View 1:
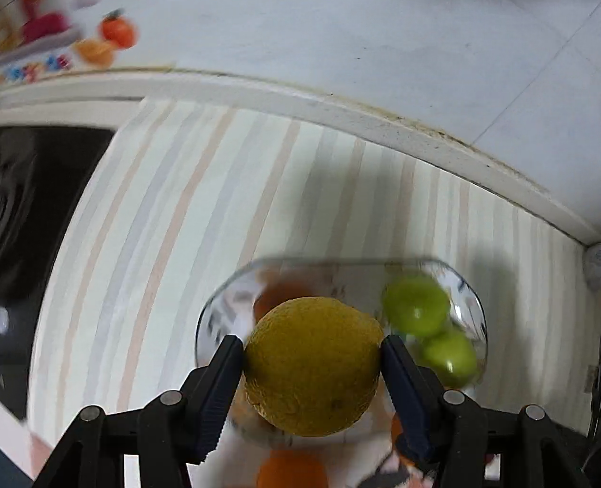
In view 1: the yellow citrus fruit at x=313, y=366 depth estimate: 9.1 cm
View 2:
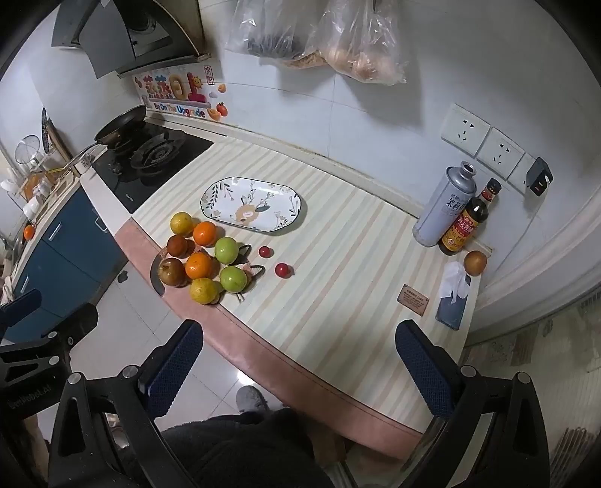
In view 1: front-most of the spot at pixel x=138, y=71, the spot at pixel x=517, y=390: the spot at pixel x=517, y=390
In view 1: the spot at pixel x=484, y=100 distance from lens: 22.6 cm
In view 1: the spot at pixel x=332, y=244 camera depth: 28.7 cm
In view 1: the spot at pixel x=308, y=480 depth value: 17.8 cm
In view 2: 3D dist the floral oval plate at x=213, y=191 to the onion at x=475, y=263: 73.3 cm
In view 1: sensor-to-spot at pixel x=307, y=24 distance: 21.2 cm
